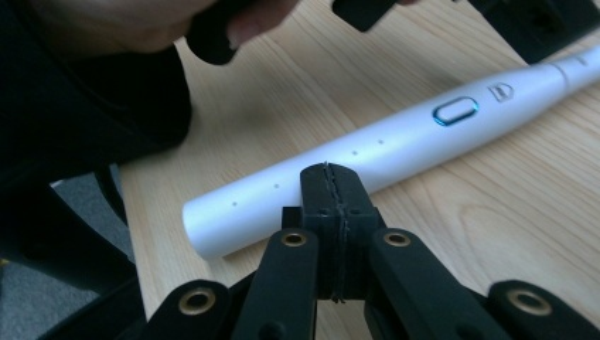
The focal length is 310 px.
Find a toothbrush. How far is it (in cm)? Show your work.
Location: (436, 131)
Edge pixels: (384, 119), (408, 176)
Size in the image = sqrt((408 - 384)**2 + (176 - 119)**2) = 62 px
Real size ~ 2.5 cm
Depth = focal length * real size / size in the image = 310 * 2.5 / 62 = 12.5 cm
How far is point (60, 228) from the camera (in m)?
0.28
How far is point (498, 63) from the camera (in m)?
0.14
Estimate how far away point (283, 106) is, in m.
0.16
